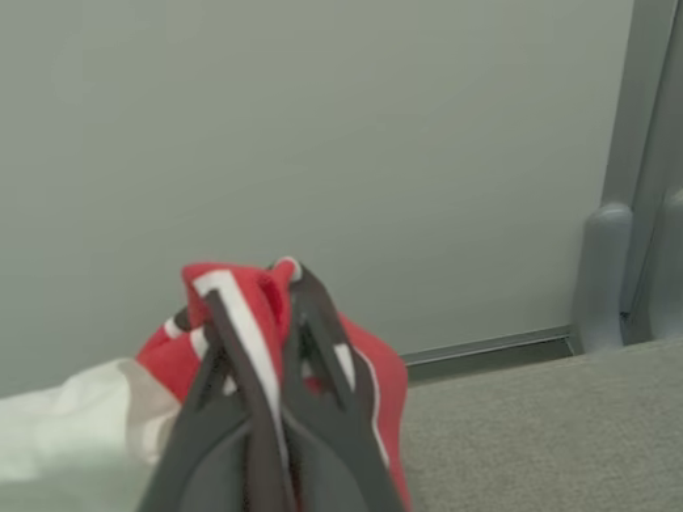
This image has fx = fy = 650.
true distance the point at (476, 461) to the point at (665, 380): 10.2 cm
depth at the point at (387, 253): 59.2 cm
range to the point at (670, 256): 63.0 cm
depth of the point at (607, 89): 51.2 cm
